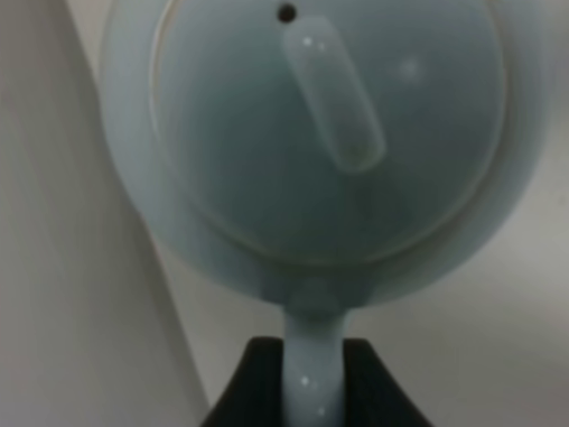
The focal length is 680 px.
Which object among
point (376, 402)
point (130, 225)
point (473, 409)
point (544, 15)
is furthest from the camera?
point (130, 225)

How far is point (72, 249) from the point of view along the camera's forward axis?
0.313m

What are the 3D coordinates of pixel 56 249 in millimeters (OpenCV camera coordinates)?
(-103, 16, 312)

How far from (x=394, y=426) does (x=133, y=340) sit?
235 mm

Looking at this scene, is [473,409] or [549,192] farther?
[473,409]

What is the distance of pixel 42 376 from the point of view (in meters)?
0.295

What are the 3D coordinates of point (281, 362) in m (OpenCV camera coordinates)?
(0.000, 0.024, 0.109)

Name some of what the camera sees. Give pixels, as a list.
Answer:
- teapot (322,115)

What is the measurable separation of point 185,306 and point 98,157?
78 millimetres

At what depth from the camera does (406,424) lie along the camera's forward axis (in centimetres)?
9.1

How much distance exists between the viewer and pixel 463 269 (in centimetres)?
20.7

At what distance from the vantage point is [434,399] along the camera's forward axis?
221 millimetres

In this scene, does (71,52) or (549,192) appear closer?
(549,192)

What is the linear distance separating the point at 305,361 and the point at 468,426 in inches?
5.28

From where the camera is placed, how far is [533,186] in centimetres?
18.9

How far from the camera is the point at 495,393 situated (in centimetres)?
20.8

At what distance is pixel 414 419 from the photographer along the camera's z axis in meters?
0.093

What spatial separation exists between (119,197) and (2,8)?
0.349ft
